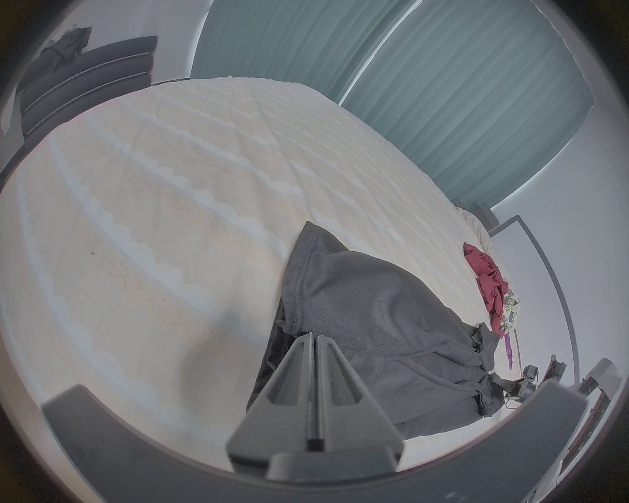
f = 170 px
1. I need to know: is the surface at column 382, row 267 over 8 cm from the camera? Yes or no?
yes
2. I need to know: is the surface at column 205, row 332 over 16 cm from the camera? Yes or no?
no
3. I need to know: is the surface at column 373, row 125 over 55 cm from the camera? Yes or no?
yes
4. I need to know: is the surface at column 233, row 299 over 20 cm from the camera? Yes or no?
no
5. I need to know: is the surface at column 238, row 343 over 20 cm from the camera? Yes or no?
no
6. I need to know: is the surface at column 360, row 161 over 20 cm from the camera? Yes or no?
yes
7. Could you estimate how far the surface at column 245, row 235 is from the camera? (Unit: cm) No need to be exact.
15
